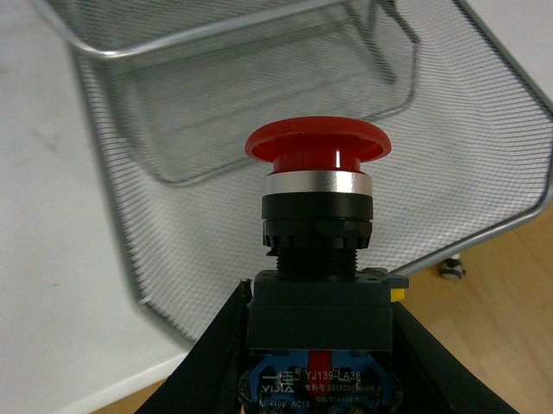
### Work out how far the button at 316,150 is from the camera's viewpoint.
8.3 centimeters

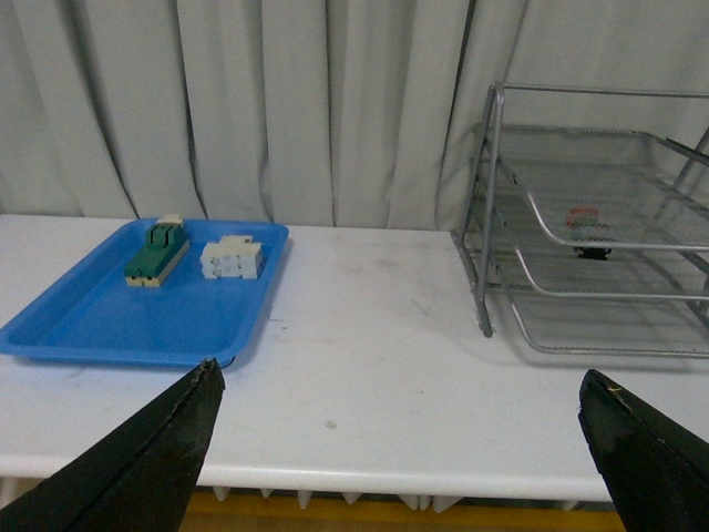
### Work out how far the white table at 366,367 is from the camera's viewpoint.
47.5 centimeters

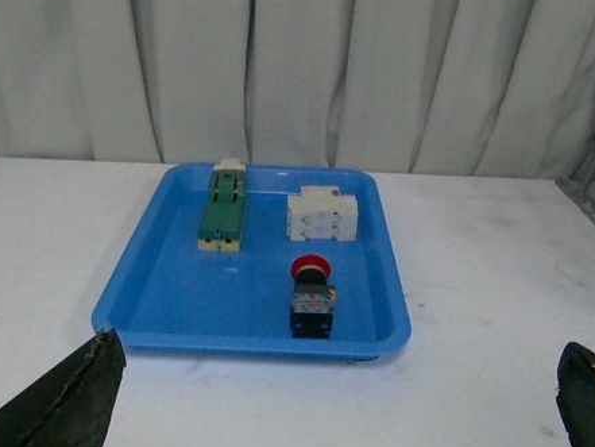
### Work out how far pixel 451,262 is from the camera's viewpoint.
58.4 centimeters

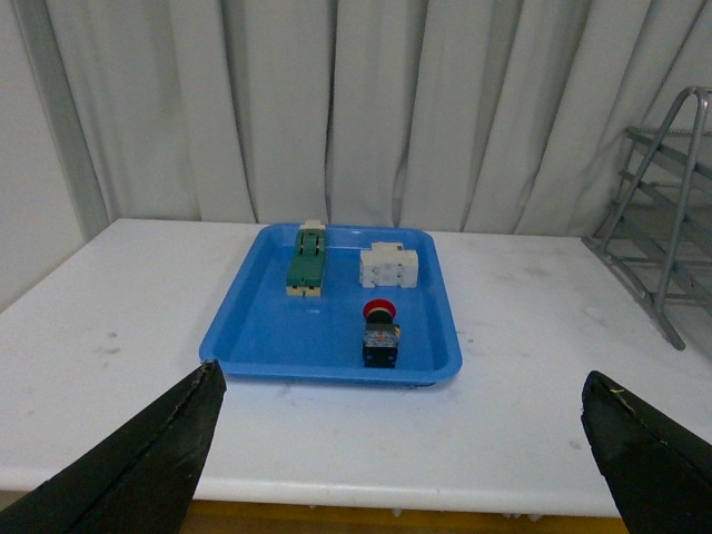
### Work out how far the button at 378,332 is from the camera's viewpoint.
47.3 centimeters

